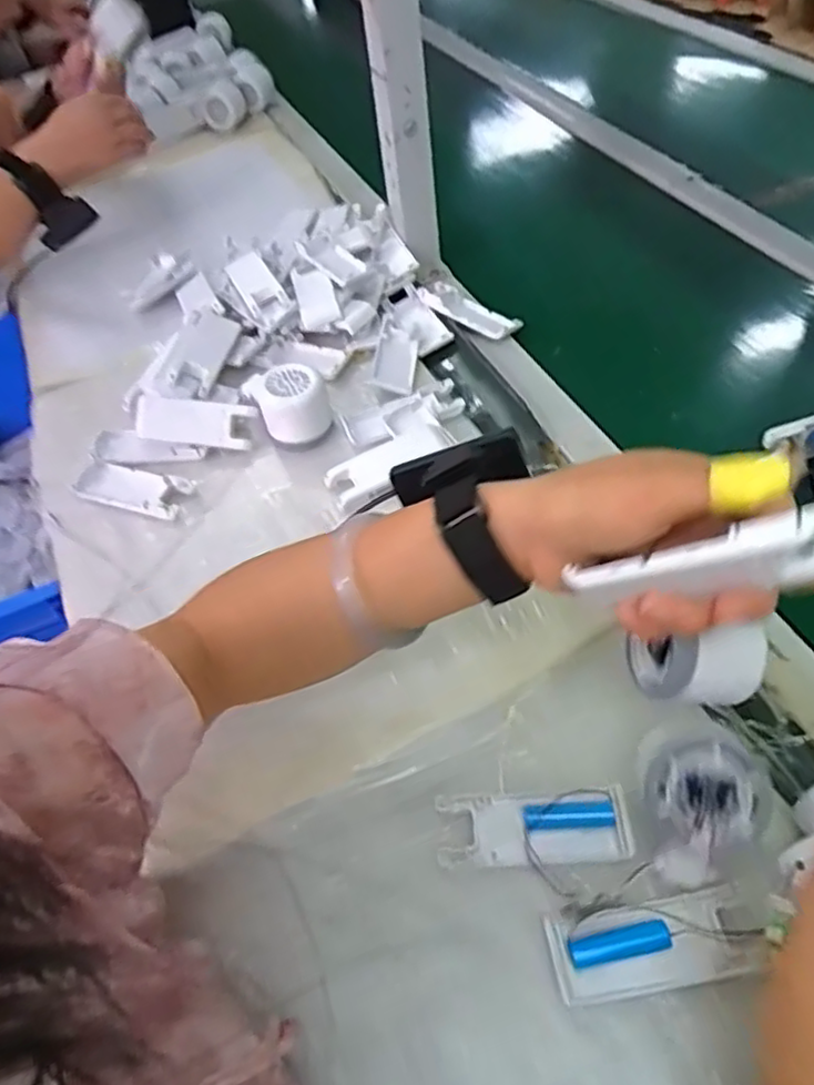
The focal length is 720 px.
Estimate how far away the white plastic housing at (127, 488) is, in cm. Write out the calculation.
Edge pixels: (82, 473), (192, 494)
Physical size ≈ 9.4 cm
Size in pixels = √((192 - 82)² + (494 - 473)²) = 112 px
Distance from the camera = focal length · physical size / size in pixels = 720 · 9.4 / 112 = 60.4 cm
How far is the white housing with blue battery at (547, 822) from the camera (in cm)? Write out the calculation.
Edge pixels: (442, 839), (630, 823)
Physical size ≈ 10.6 cm
Size in pixels = √((630 - 442)² + (839 - 823)²) = 189 px
Distance from the camera = focal length · physical size / size in pixels = 720 · 10.6 / 189 = 40.4 cm
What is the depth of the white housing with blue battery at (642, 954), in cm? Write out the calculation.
Edge pixels: (552, 964), (762, 927)
Physical size ≈ 10.7 cm
Size in pixels = √((762 - 552)² + (964 - 927)²) = 213 px
Distance from the camera = focal length · physical size / size in pixels = 720 · 10.7 / 213 = 36.2 cm
